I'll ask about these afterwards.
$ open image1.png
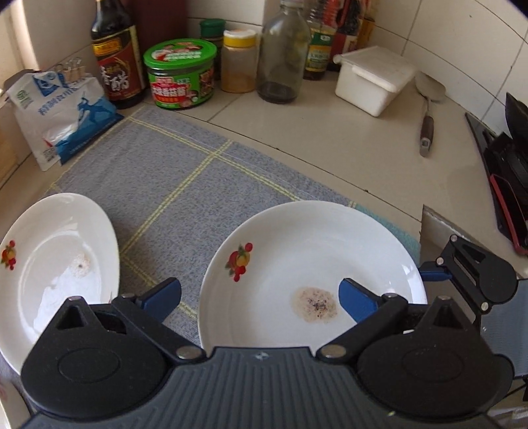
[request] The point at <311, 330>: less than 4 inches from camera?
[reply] no
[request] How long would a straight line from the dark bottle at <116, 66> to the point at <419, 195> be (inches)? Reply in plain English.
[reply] The distance of the dark bottle at <116, 66> from the point at <419, 195> is about 17.7 inches.
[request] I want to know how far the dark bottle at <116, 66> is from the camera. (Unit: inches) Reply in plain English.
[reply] The dark bottle at <116, 66> has a depth from the camera of 9.8 inches.
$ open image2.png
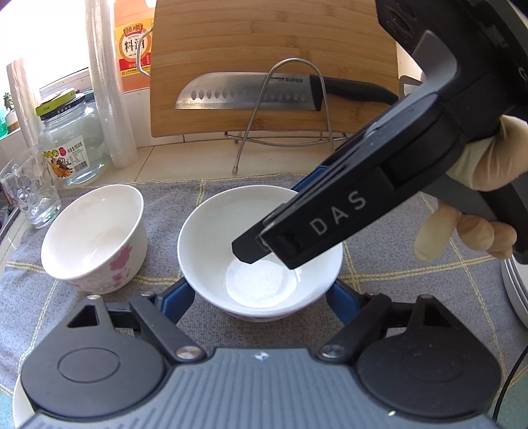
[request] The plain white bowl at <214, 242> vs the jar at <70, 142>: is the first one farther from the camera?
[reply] no
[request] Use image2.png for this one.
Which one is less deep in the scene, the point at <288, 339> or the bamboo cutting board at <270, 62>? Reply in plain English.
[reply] Looking at the point at <288, 339> and the bamboo cutting board at <270, 62>, what sits nearer the lens is the point at <288, 339>.
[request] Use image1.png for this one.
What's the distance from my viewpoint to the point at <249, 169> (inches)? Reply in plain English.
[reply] The camera is separated from the point at <249, 169> by 10.2 inches.
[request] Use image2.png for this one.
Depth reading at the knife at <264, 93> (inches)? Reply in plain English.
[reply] From the lens, the knife at <264, 93> is about 10.9 inches away.
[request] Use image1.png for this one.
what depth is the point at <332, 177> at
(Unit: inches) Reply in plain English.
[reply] The point at <332, 177> is at a depth of 10.6 inches.
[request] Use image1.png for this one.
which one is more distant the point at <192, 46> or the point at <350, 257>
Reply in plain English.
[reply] Between the point at <350, 257> and the point at <192, 46>, the one that lies farther from the camera is the point at <192, 46>.
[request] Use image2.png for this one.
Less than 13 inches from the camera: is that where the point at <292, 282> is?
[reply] yes
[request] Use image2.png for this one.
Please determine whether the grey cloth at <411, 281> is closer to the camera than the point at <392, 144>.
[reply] no
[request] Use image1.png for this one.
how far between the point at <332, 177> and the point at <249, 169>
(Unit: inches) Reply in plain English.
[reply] From the point at <332, 177> to the point at <249, 169> it is 3.7 inches.
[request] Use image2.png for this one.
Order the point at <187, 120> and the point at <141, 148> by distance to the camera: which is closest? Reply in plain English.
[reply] Comparing the point at <187, 120> with the point at <141, 148>, the nearer to the camera is the point at <187, 120>.
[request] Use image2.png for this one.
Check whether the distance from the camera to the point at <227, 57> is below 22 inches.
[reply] yes
